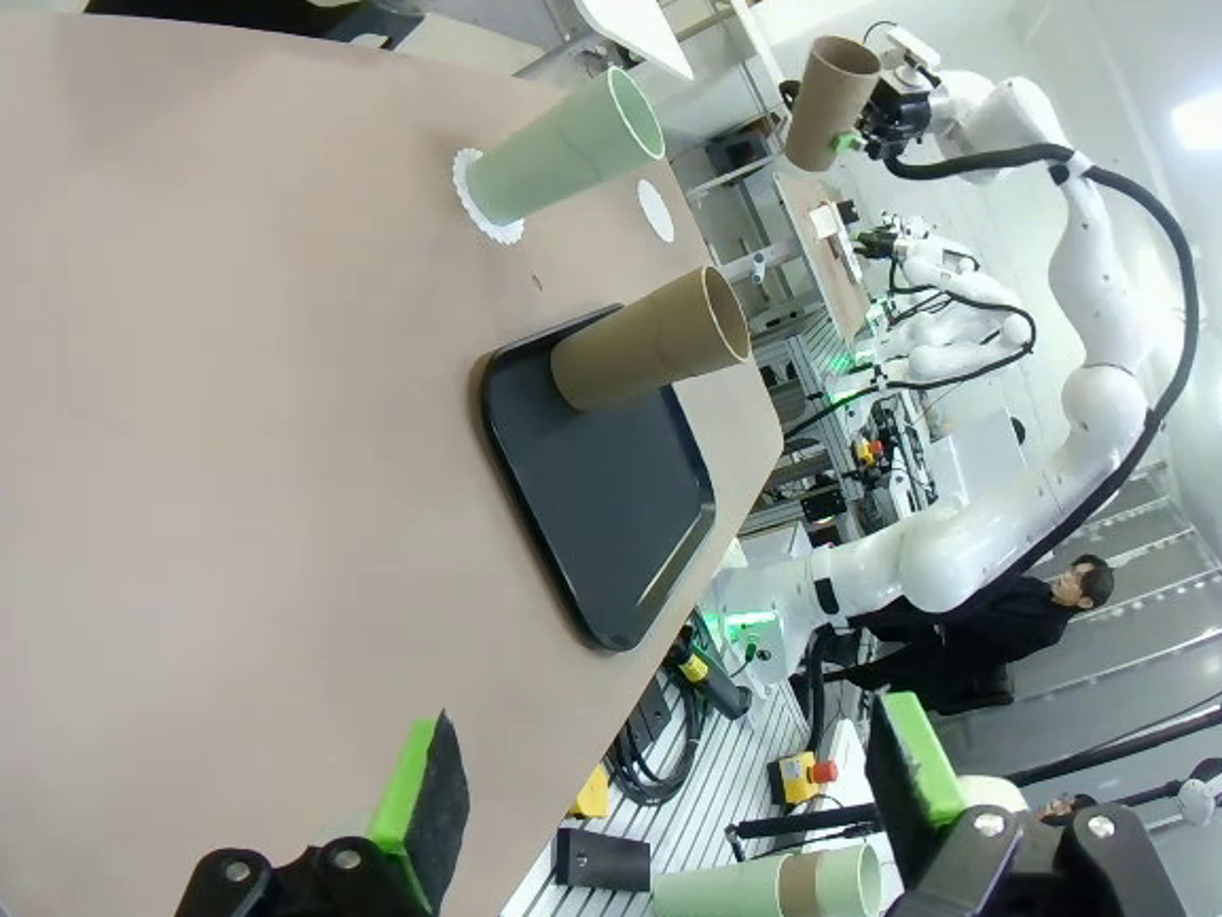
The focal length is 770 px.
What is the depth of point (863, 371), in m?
2.79
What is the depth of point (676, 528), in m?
0.78
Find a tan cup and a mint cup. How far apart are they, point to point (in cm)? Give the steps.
Tan cup: at (683, 331), depth ≈ 59.3 cm
Mint cup: at (598, 134), depth ≈ 57.8 cm
Offset across the image ≈ 17.2 cm
Depth offset = 59.3 − 57.8 = 1.5 cm
Total distance = √(offset across the image² + depth offset²) = √(17.2² + 1.5²) = 17.3 cm
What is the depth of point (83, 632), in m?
0.26
